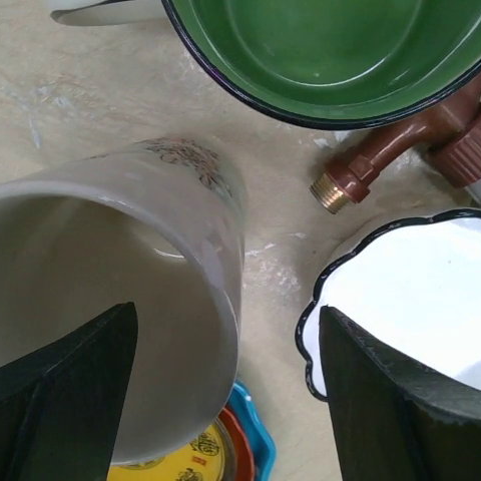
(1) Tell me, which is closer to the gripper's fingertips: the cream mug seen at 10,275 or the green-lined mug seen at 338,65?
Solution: the cream mug
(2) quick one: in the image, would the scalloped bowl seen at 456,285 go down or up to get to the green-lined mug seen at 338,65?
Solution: up
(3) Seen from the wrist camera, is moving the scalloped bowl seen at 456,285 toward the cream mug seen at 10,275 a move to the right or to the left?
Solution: left
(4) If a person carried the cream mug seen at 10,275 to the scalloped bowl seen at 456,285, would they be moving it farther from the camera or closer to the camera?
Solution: farther
